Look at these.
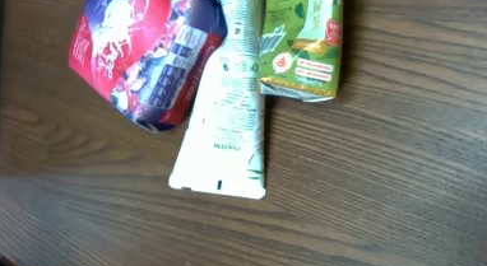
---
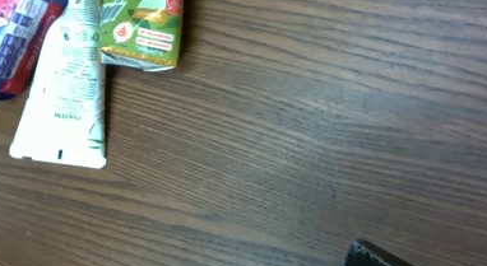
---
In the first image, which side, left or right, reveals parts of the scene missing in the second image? left
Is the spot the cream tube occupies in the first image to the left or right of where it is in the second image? right
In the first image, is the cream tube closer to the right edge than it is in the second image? yes
